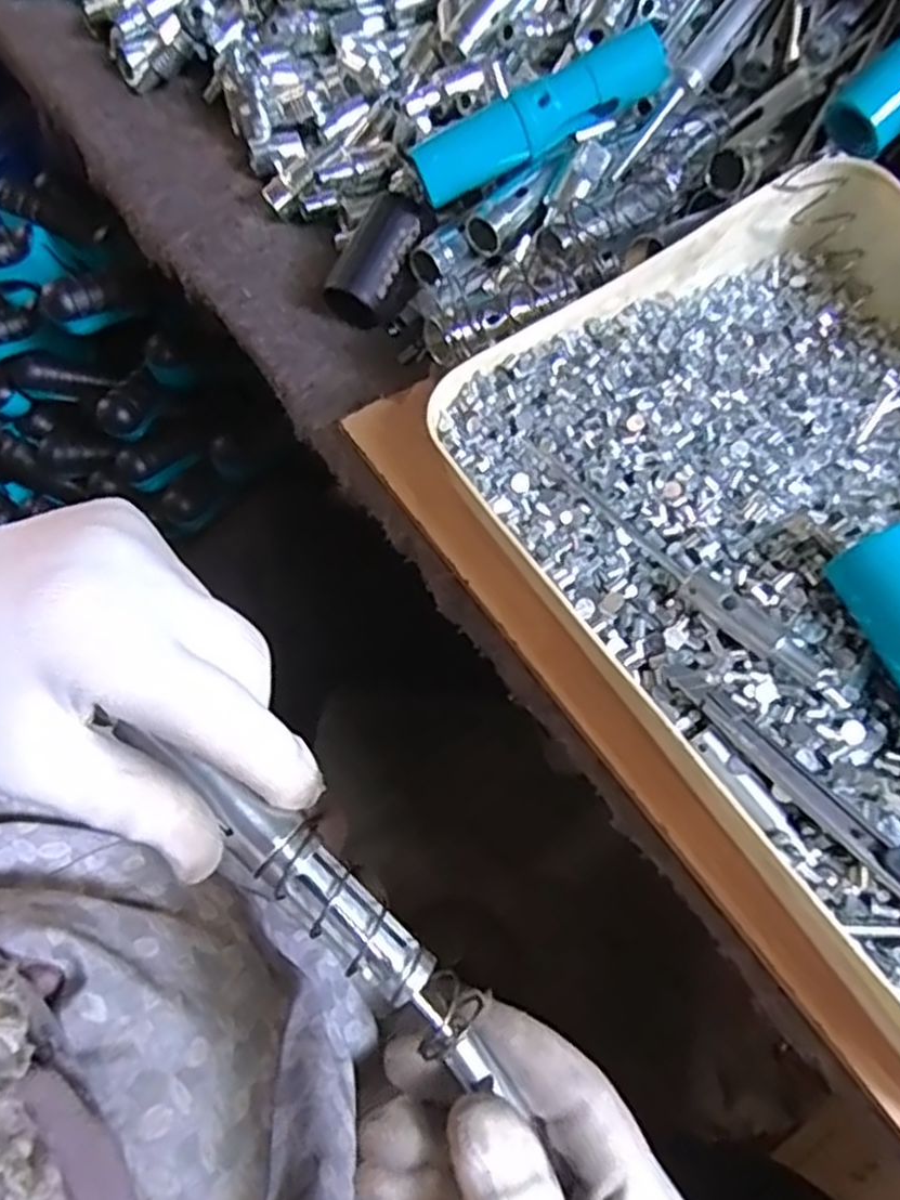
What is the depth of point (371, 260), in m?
0.41
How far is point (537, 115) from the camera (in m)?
0.37
